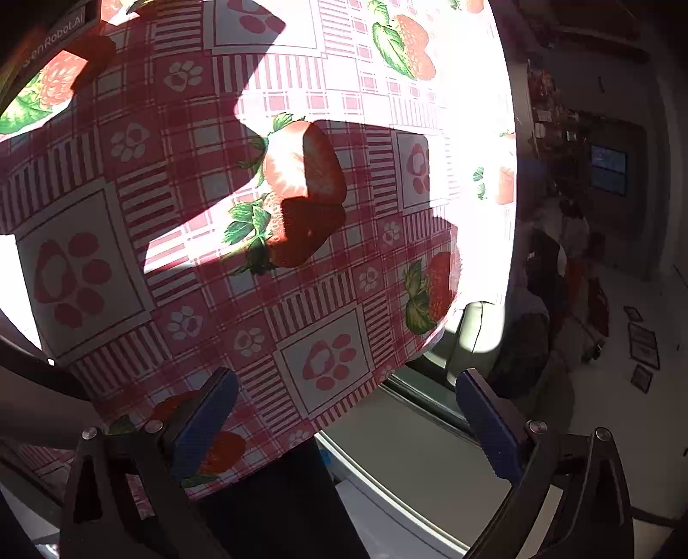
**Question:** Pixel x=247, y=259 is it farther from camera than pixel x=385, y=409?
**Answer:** no

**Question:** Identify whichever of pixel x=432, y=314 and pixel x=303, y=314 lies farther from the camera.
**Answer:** pixel x=432, y=314

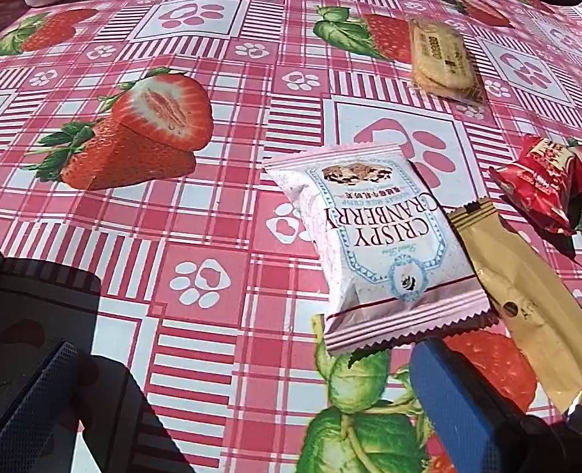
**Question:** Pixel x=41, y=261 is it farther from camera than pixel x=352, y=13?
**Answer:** no

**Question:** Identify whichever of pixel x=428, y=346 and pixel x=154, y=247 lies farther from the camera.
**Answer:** pixel x=154, y=247

